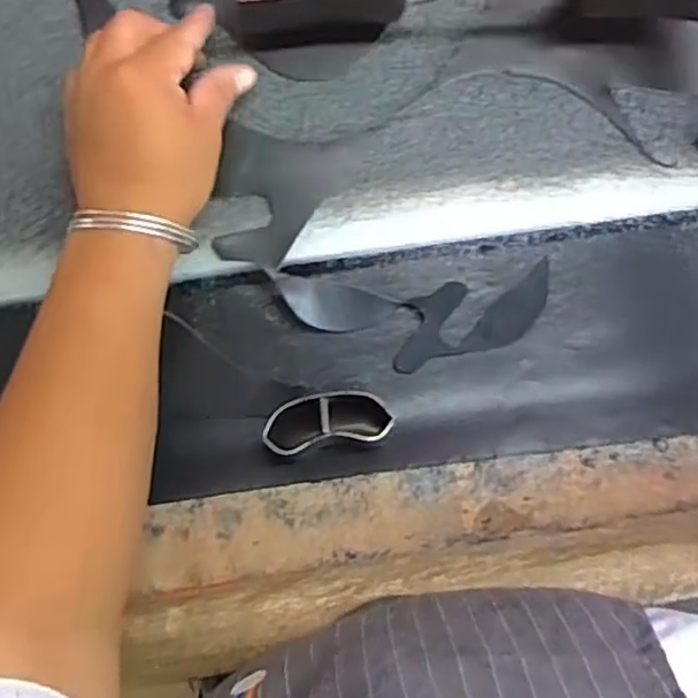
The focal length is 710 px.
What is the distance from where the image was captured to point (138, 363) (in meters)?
0.360

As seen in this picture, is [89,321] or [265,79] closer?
[89,321]

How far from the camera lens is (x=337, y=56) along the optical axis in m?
0.427

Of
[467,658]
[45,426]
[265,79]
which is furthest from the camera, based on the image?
[265,79]

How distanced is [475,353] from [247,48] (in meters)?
0.234

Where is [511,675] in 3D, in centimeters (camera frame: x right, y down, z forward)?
(5.9, 11.8, 25.5)

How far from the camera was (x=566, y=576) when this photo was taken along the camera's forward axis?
42.0 cm

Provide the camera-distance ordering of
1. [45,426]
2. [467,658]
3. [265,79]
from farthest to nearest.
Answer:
[265,79] > [45,426] > [467,658]

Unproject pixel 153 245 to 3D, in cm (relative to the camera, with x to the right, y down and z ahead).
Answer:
(-9.7, -5.1, 35.5)

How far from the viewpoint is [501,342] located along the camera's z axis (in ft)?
1.529

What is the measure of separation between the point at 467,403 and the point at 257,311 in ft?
0.487

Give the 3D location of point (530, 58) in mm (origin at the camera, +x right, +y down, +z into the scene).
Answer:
(108, -172, 426)

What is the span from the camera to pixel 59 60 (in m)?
0.420

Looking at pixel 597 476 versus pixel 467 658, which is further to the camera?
pixel 597 476

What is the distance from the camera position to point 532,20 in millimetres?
426

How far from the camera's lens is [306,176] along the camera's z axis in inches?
16.77

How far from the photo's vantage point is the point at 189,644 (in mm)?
411

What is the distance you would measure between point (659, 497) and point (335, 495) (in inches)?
8.22

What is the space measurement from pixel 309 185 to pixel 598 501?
0.270 meters

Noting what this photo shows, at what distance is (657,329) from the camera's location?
1.519 ft

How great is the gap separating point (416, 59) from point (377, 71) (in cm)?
2.4

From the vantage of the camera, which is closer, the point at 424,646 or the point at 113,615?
the point at 424,646

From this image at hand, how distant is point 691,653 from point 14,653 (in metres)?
0.275
